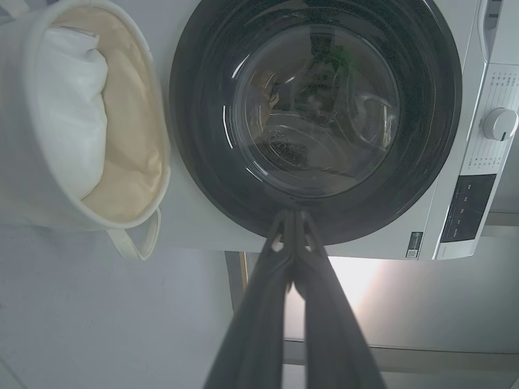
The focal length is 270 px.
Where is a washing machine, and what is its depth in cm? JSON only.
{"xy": [345, 103], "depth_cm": 48.2}
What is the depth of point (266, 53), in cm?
45.7
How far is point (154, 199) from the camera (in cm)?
44.5
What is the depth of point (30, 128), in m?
0.246
